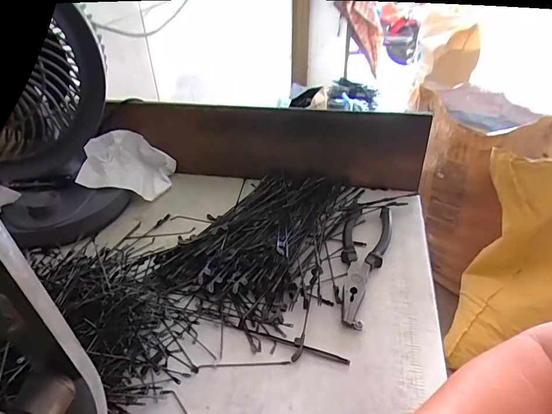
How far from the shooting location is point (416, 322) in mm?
383

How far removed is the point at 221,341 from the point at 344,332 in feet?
0.386

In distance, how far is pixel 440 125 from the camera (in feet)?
3.431

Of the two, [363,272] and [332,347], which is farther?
[363,272]

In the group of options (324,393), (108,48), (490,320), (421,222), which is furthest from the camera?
(490,320)

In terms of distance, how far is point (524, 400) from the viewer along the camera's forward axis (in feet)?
0.820

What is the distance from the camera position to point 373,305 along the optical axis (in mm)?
404

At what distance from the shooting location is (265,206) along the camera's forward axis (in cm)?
49.3

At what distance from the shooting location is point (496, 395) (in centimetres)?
25.3

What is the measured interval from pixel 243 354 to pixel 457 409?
18.5 cm

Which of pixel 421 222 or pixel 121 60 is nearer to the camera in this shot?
pixel 421 222

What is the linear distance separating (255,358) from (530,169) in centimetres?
76.7

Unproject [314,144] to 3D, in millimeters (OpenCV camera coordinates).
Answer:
(54, -88, 551)

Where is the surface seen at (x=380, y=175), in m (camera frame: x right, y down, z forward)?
(0.149, -0.045, 0.564)

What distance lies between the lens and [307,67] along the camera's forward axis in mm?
2429

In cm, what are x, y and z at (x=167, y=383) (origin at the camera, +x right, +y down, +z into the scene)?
(-9.4, 15.3, 34.1)

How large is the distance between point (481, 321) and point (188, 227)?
35.88 inches

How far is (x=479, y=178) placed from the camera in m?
1.043

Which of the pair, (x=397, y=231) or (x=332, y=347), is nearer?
(x=332, y=347)

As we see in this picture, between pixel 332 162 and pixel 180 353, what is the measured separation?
33.2 cm

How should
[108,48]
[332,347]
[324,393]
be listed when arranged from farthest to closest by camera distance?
[108,48] > [332,347] > [324,393]

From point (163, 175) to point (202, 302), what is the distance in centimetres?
24.4

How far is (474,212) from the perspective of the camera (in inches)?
43.35
